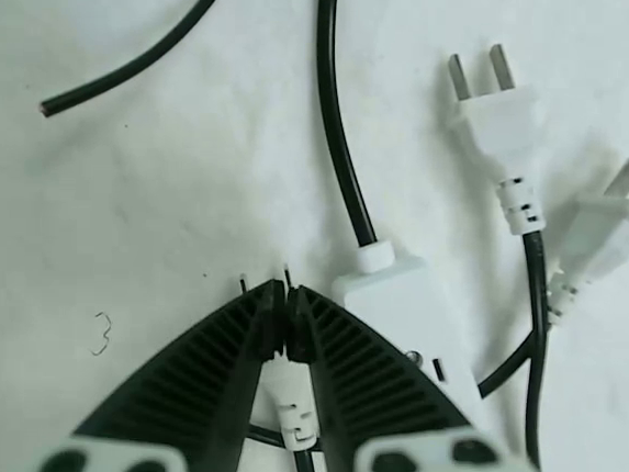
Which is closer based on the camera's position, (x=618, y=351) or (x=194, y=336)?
(x=194, y=336)

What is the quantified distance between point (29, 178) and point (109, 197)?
23mm

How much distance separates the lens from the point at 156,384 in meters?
0.093

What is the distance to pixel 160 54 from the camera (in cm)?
14.0

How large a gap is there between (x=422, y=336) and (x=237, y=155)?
74mm

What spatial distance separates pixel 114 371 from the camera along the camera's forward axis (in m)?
0.149

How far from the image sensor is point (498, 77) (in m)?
0.146

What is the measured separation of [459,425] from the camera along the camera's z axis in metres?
0.084

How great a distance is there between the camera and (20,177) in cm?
14.2

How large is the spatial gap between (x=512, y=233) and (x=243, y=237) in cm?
7.9

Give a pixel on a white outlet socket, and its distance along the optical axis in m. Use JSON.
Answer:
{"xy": [393, 303], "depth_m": 0.135}

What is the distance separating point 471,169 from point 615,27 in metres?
0.062

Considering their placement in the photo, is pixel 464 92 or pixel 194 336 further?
pixel 464 92

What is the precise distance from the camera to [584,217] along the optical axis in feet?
0.484

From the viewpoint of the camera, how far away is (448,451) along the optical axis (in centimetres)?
7.6

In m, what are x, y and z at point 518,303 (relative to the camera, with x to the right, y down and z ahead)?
(0.064, 0.021, 0.157)

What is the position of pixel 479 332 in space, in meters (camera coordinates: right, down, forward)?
(0.052, 0.030, 0.157)

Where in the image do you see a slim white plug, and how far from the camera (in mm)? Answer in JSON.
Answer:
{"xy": [292, 406], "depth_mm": 151}
